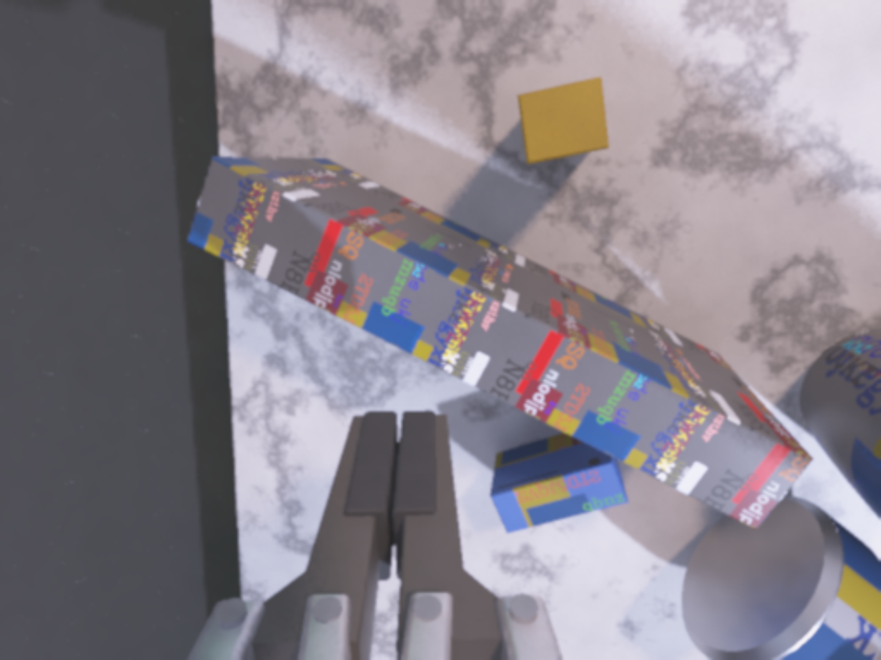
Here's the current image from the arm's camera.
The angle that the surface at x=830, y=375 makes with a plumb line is 5°.
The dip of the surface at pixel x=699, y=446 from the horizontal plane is 0°.
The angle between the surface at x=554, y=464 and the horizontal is 90°.
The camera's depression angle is 71°.
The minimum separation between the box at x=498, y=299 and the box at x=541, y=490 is 27 mm.
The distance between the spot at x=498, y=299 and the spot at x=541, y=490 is 123 mm.
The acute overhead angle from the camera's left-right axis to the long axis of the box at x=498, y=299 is 25°.
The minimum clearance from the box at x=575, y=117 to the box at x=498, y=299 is 40 mm.
